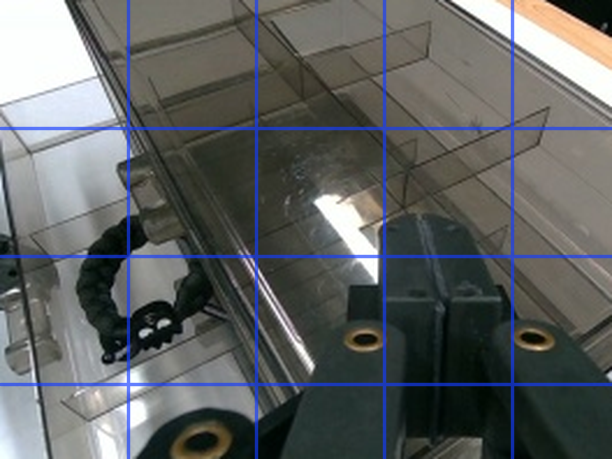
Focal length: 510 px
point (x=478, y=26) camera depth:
7.6in
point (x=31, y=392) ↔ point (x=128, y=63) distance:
5.4in
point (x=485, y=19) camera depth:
15.0in
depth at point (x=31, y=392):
8.6in
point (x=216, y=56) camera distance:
10.0in
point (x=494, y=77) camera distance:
7.6in
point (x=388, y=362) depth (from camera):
2.5in
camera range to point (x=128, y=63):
7.0in
